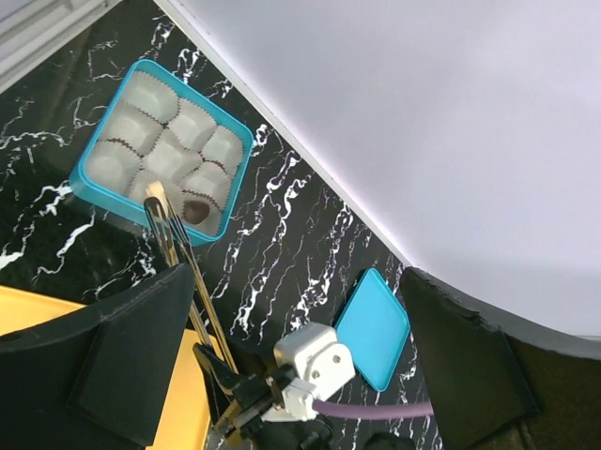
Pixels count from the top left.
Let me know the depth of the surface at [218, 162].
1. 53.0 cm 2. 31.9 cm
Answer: 1
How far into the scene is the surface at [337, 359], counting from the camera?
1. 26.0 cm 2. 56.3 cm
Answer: 1
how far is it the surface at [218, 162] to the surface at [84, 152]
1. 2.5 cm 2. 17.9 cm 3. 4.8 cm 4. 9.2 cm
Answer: 2
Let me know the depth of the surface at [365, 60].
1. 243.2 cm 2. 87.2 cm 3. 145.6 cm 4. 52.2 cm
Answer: 4
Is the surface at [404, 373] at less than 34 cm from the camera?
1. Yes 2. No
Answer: 2
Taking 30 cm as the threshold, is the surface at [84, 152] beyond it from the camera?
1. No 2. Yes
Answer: 2
